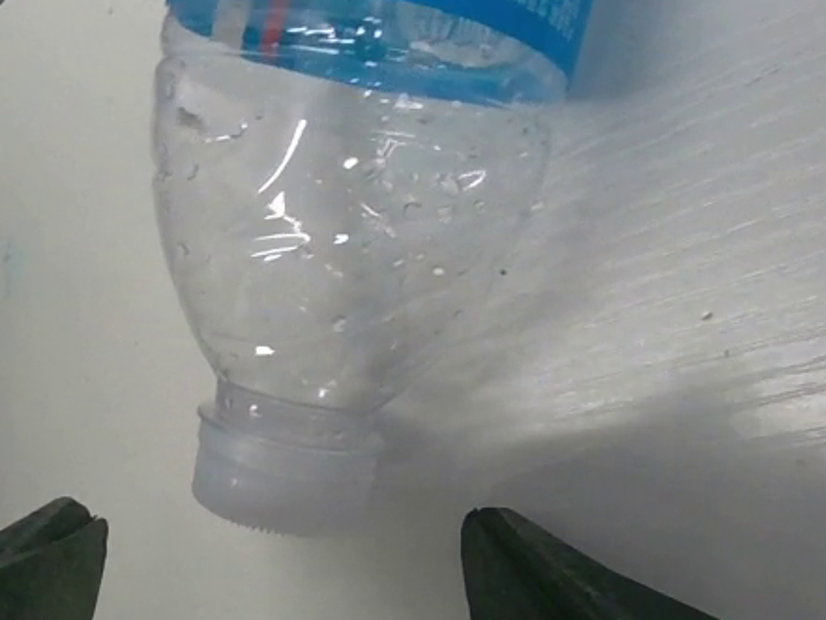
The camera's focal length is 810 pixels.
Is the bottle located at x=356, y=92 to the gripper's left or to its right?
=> That's right.
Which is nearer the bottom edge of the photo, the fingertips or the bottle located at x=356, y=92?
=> The fingertips are nearer the bottom of the photo than the bottle located at x=356, y=92.
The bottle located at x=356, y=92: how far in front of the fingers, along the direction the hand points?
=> The bottle located at x=356, y=92 is 0.024 m ahead.
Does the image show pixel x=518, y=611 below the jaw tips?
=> Yes.
